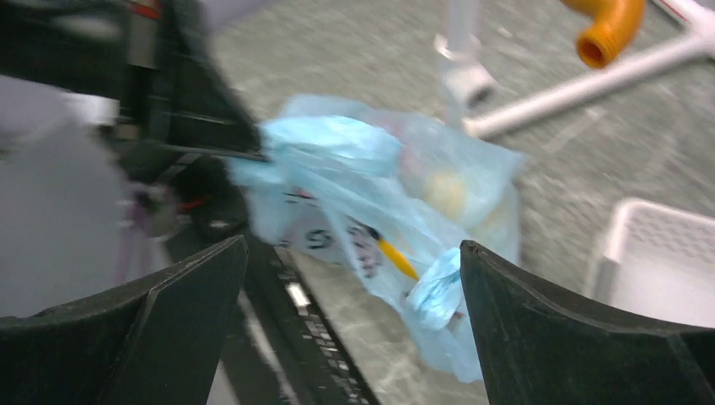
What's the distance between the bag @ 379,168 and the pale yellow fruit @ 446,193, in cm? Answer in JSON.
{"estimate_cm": 15.6}
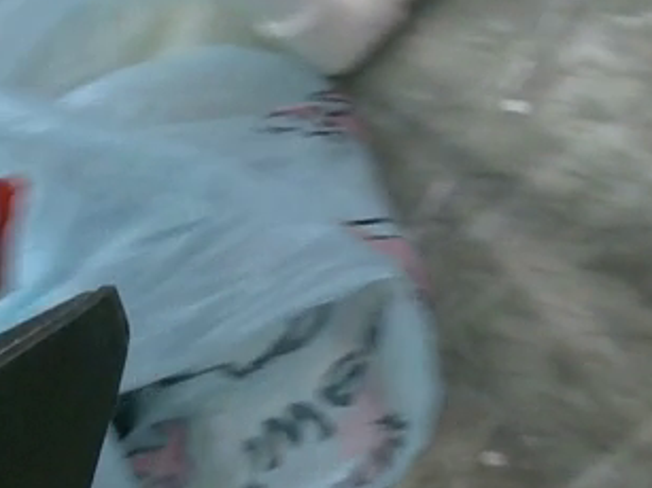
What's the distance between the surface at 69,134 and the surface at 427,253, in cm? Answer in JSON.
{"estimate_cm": 18.5}
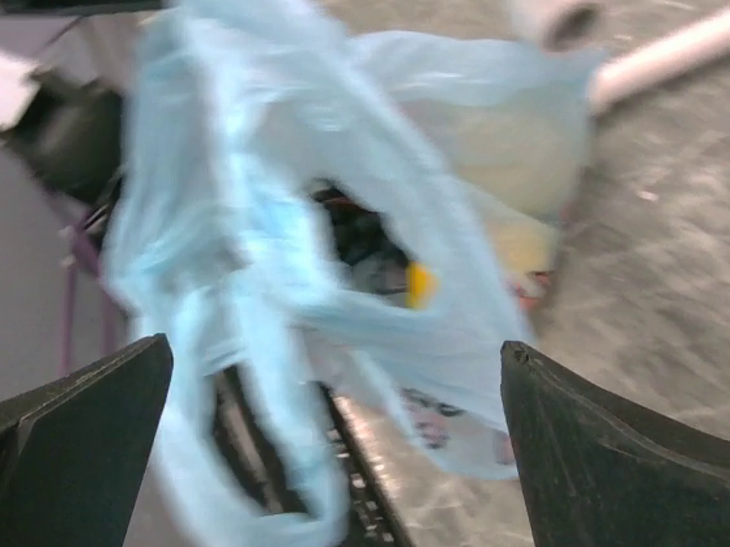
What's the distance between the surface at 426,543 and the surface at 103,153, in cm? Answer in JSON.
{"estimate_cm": 34.6}
